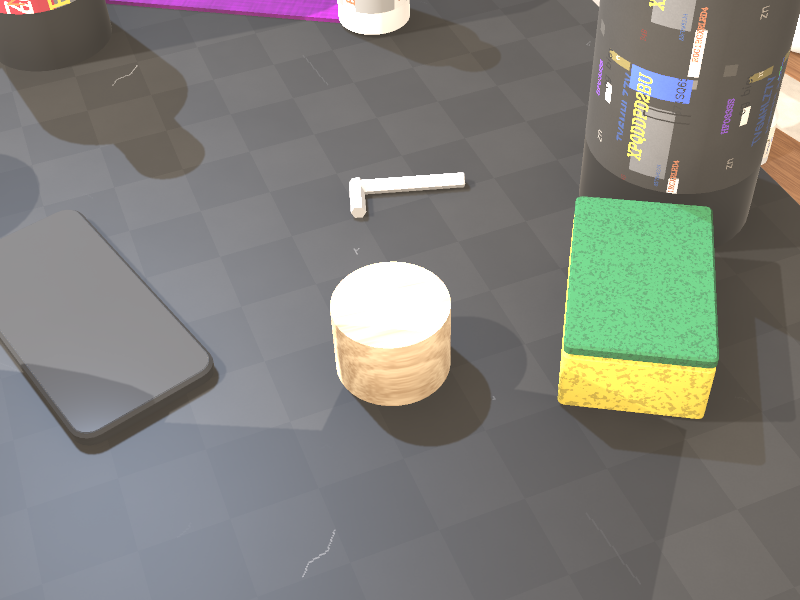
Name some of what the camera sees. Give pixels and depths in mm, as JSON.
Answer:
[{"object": "hex key", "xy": [398, 186], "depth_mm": 595}, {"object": "cylinder", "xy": [391, 333], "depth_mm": 475}]

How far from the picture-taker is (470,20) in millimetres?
715

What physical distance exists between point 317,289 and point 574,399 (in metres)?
0.140

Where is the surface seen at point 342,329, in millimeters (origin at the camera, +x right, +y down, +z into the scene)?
(-25, 13, 478)

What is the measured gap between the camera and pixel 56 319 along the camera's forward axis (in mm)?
529

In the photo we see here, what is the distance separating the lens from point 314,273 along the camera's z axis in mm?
557

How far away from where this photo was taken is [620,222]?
0.517 meters

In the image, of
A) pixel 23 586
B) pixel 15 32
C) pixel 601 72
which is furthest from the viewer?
pixel 15 32

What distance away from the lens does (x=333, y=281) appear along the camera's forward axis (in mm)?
553

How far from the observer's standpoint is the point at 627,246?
1.659 ft

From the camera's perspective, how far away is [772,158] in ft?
6.730

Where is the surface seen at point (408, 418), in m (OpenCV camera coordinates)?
(0.004, 0.052, 0.492)

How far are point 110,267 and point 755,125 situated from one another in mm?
315

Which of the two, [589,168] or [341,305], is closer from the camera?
[341,305]

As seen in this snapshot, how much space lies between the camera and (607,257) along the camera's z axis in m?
0.501

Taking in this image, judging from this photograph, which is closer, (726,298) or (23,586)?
(23,586)

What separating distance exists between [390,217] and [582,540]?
212 mm

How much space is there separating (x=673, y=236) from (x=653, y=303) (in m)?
0.045
